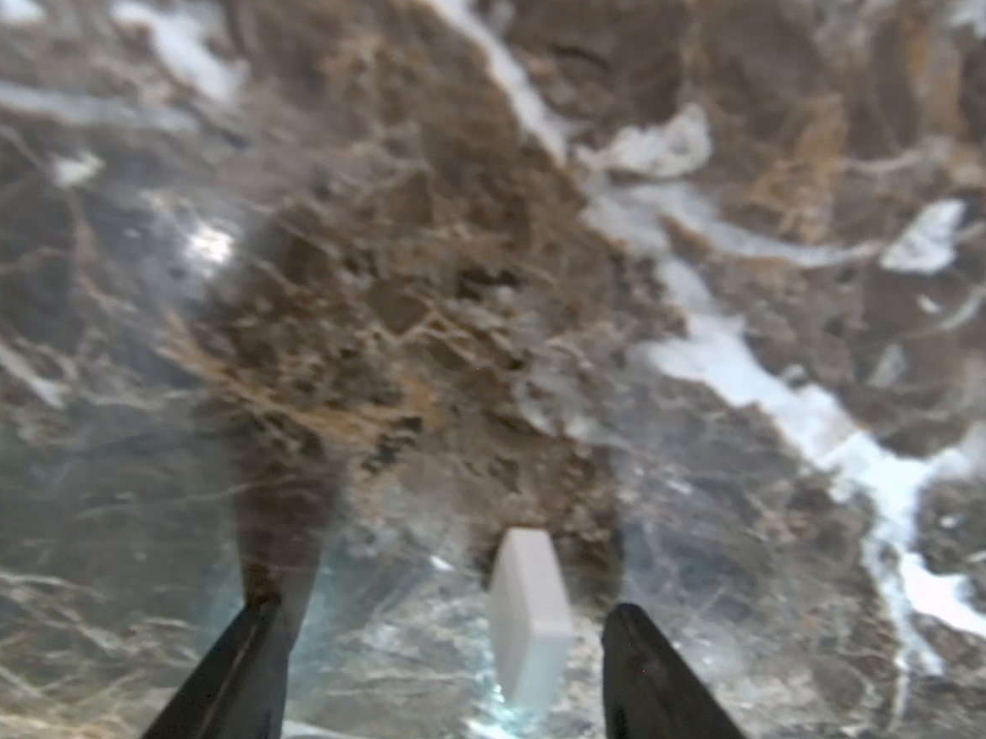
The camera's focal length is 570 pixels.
Along the gripper frame's vertical axis, how far is the small white plastic cap from where the gripper points?

Up 1.8 cm.

What direction, left or right, puts the gripper in line with the small white plastic cap?

Right.

